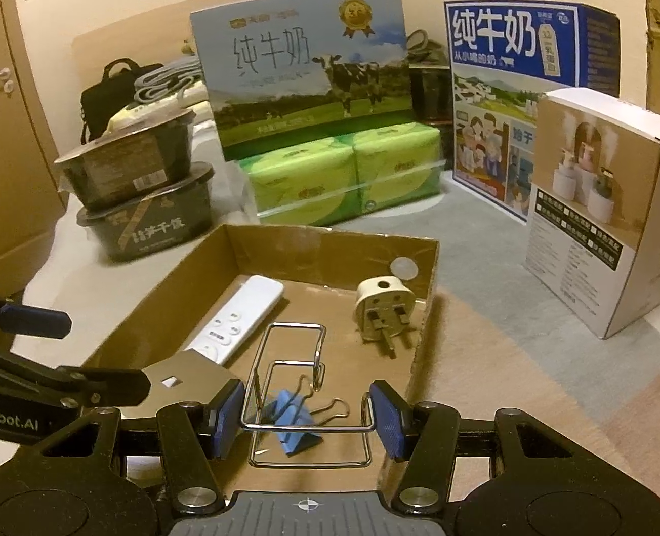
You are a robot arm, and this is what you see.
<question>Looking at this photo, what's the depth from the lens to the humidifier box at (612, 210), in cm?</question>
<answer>Roughly 23.2 cm.</answer>
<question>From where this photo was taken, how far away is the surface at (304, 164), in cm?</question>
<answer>The camera is 42.3 cm from the surface at (304, 164).</answer>
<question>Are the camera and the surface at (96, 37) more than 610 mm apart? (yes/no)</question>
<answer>Yes</answer>
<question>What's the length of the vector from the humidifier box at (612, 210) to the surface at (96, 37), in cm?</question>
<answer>I get 163.7 cm.</answer>
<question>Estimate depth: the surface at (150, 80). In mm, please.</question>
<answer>It's 931 mm away.</answer>
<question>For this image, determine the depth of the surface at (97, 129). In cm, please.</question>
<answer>116.0 cm.</answer>
